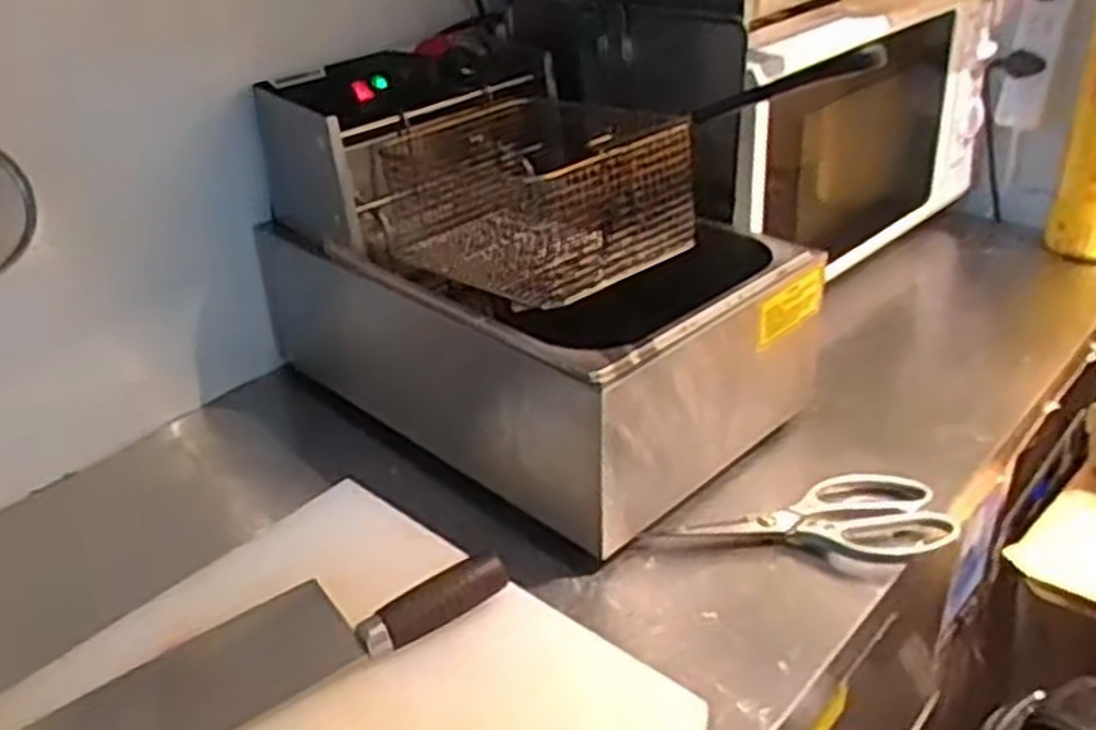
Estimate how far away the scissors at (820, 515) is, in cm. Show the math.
Opposite edges: (652, 532), (928, 552)
Real span across the view ≈ 20.6 cm
Span in the image = √((928 - 652)² + (552 - 532)²) = 277 px
Focal length ≈ 970 px
Depth = focal length × real span / span in the image = 970 × 20.6 / 277 = 72.1 cm
